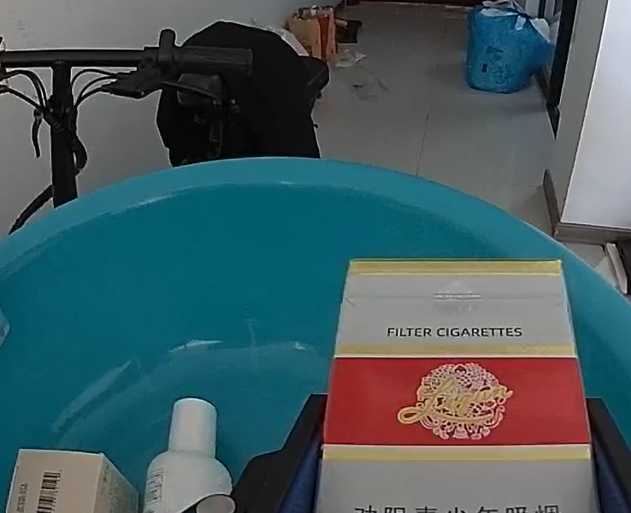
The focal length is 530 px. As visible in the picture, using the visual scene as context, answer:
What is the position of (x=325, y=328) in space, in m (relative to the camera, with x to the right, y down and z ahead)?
(0.004, 0.033, 0.244)

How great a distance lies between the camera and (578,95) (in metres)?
1.275

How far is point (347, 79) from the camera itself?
2.455m

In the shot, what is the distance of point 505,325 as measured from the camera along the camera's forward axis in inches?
4.37

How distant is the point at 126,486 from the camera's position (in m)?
0.206

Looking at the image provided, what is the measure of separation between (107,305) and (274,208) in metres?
0.097

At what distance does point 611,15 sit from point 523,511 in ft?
4.260

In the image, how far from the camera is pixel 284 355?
25.1 centimetres

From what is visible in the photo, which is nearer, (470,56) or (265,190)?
(265,190)

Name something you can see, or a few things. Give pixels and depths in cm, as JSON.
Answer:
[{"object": "red-and-silver cigarette pack", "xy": [457, 455], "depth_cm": 9.4}, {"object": "blue basin", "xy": [128, 250], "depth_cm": 24.6}]

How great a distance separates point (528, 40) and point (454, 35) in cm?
93.6

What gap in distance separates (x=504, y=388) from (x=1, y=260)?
0.764ft

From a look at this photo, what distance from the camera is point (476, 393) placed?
0.101 meters

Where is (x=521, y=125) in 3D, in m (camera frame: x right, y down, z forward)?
(0.828, -0.550, 1.994)

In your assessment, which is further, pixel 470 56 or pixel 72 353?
pixel 470 56

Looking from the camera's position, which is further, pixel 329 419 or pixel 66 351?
pixel 66 351

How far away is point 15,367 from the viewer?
222mm

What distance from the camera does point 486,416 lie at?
0.097 metres
